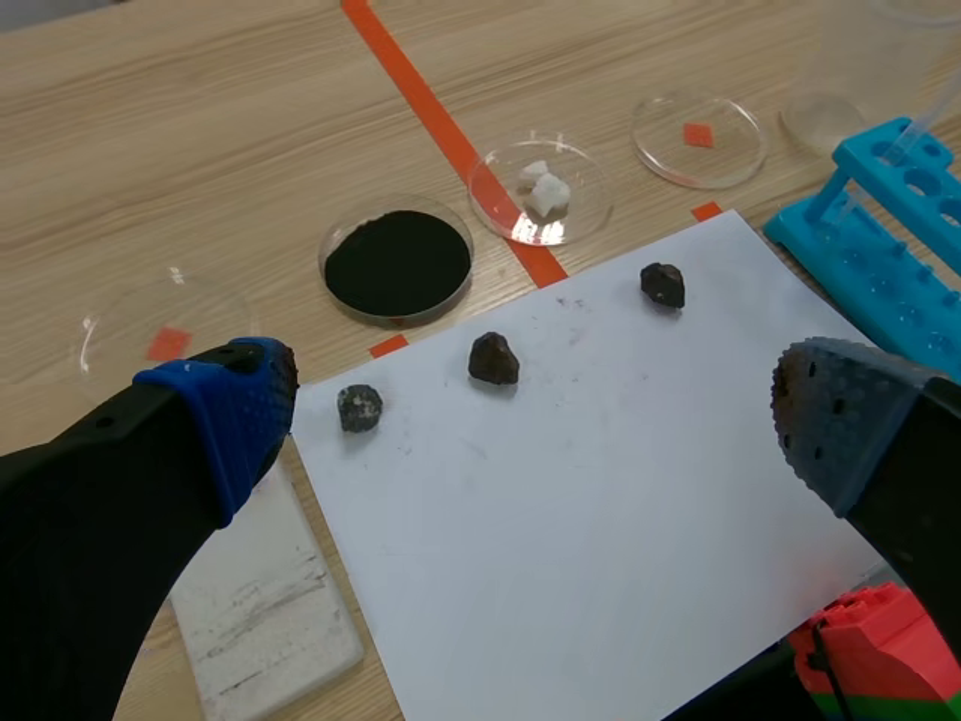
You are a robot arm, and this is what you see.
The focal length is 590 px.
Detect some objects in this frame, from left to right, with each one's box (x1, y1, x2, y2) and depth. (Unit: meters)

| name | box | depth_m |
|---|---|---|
| clear petri dish | [75, 267, 255, 403] | 0.327 |
| red plastic block | [147, 326, 192, 362] | 0.318 |
| white paper sheet | [294, 213, 878, 721] | 0.283 |
| petri dish with black powder | [318, 195, 473, 326] | 0.346 |
| dark rock | [338, 385, 383, 433] | 0.281 |
| clear petri dish | [467, 131, 613, 246] | 0.376 |
| dark rock | [468, 332, 520, 386] | 0.300 |
| white chunk | [520, 161, 550, 191] | 0.370 |
| white chunk | [526, 173, 571, 218] | 0.360 |
| clear petri dish | [631, 92, 767, 189] | 0.404 |
| dark rock | [641, 263, 685, 309] | 0.326 |
| red plastic block | [683, 123, 715, 149] | 0.408 |
| blue test tube rack | [764, 119, 961, 380] | 0.327 |
| clear plastic cup | [782, 0, 961, 153] | 0.360 |
| red plastic block | [788, 584, 961, 703] | 0.218 |

